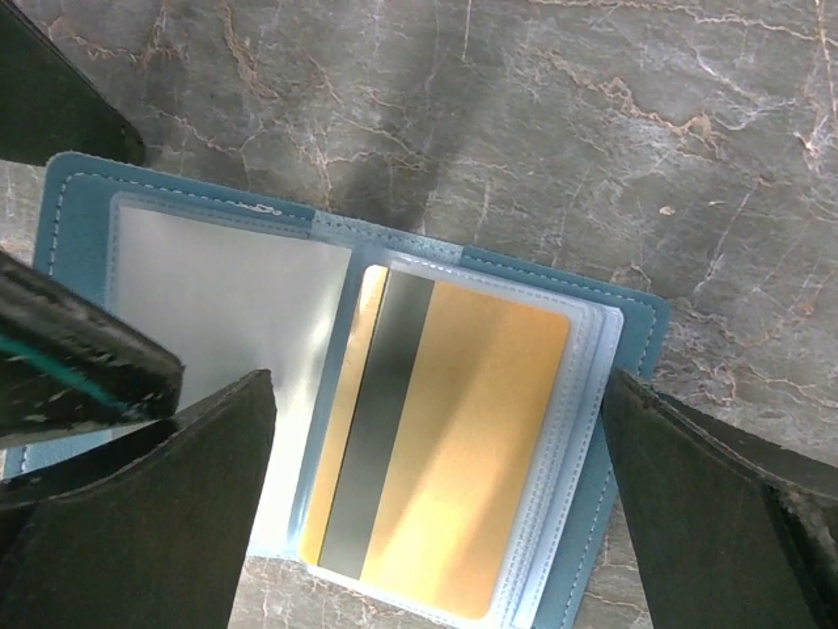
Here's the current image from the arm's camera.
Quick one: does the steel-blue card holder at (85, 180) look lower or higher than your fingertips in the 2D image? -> The steel-blue card holder at (85, 180) is higher in the 2D image.
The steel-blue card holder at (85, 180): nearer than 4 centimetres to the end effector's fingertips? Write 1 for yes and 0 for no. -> 0
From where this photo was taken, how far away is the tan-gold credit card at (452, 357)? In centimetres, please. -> Depth: 14.5 centimetres.
